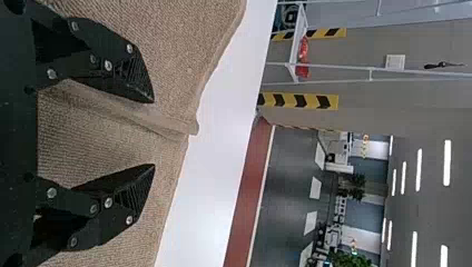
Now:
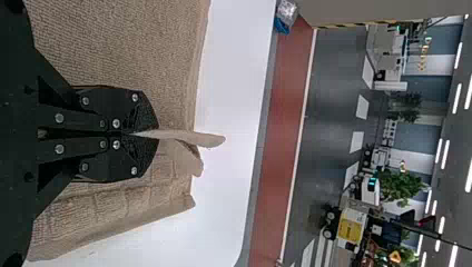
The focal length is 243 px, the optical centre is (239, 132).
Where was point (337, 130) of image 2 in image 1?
[292, 212]
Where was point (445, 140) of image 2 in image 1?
[388, 221]
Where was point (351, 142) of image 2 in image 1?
[305, 224]
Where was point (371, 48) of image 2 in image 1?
[322, 135]
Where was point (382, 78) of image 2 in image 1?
[332, 160]
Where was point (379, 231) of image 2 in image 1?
out of view
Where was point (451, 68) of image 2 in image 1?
[387, 154]
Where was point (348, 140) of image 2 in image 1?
[303, 222]
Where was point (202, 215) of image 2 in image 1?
out of view
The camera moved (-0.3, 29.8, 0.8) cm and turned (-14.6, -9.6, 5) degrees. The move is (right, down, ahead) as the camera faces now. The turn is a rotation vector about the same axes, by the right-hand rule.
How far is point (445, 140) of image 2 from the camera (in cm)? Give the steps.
Match in image 1: (388, 221)
Lens distortion: small
Without the rotation = (388, 221) rotated by (14.6, 9.6, -5) degrees = (446, 146)
Disparity in y = 146 - 140 = 6 px, too small to triangulate
Depth by eye: about 1000.3 cm
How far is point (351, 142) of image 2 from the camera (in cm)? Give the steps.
Match in image 1: (305, 224)
Lens distortion: small
Without the rotation = (305, 224) rotated by (14.6, 9.6, -5) degrees = (351, 154)
Disparity in y = 154 - 142 = 12 px
Pixels from centre = 154 - 132 = 22 px
Depth = (focal length * move down - pixels from centre * move ahead) / disparity = (243 * 29.8 - 22 * 0.8) / 12 = (7241.4 - 17.6) / 12 = 7223.8 / 12 = 602.0 cm
